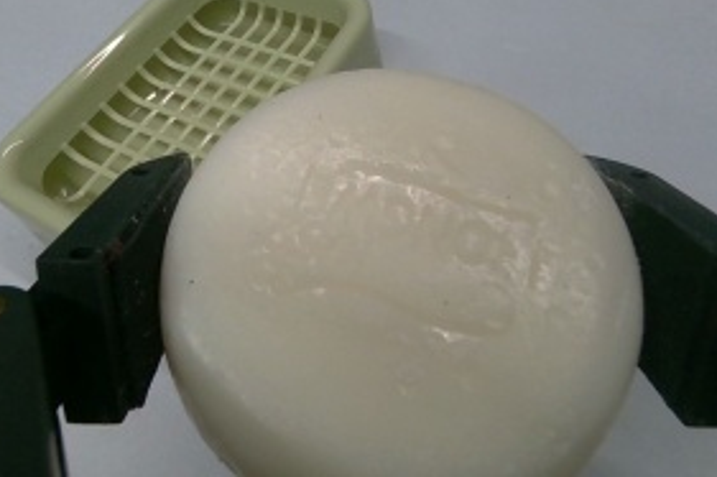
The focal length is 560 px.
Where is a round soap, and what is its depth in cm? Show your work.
Pixel: (401, 284)
Opposite edges: (164, 272), (636, 272)
Apparent size = 636 - 164 = 472 px
Actual size ~ 6.1 cm
Depth = focal length * actual size / apparent size = 560 * 6.1 / 472 = 7.2 cm
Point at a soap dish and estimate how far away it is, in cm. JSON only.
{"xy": [248, 26], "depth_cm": 21.8}
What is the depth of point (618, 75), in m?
0.192
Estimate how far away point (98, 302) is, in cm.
6.7
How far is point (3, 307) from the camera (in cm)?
6.5
